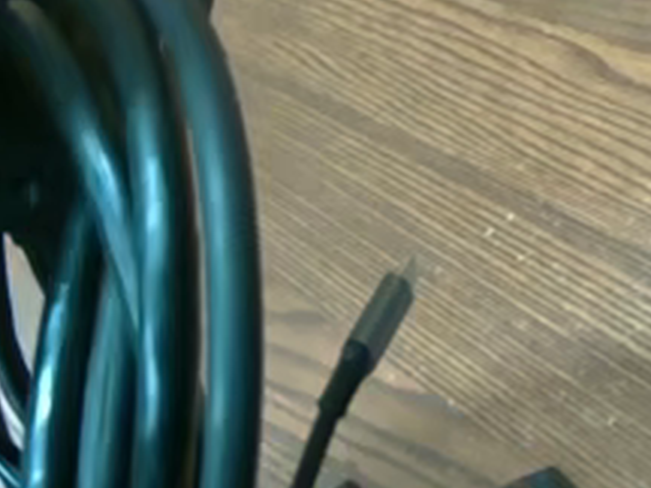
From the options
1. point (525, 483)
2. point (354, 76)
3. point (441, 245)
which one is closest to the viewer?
point (525, 483)

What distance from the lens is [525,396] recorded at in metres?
0.368

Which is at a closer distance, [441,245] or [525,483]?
[525,483]

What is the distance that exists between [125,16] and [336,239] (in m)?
0.367

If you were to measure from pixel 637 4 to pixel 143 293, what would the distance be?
0.362 meters

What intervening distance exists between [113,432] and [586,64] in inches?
13.96

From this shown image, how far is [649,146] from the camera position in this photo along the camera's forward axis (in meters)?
0.373

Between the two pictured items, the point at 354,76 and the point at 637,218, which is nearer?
the point at 637,218

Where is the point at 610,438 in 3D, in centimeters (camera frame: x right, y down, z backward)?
(10.2, 6.9, -34.1)

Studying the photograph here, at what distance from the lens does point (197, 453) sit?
0.292ft

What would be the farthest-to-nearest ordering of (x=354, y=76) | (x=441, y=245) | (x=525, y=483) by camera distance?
(x=354, y=76) > (x=441, y=245) > (x=525, y=483)

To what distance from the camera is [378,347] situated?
1.379 feet

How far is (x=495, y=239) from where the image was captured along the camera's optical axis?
402 millimetres

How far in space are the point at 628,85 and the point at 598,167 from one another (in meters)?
0.037

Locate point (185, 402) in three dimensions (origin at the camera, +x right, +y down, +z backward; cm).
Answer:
(-1.2, 1.4, -8.8)

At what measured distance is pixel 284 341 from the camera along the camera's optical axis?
457mm

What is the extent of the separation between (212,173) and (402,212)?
35.6 centimetres

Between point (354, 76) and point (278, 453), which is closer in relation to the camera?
point (278, 453)

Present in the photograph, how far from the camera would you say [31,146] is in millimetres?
120

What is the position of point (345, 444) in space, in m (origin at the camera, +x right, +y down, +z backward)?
(0.009, 0.085, -0.413)

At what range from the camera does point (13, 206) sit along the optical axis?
130 millimetres

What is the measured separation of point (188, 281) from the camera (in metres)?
0.087

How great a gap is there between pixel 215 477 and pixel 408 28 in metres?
0.415
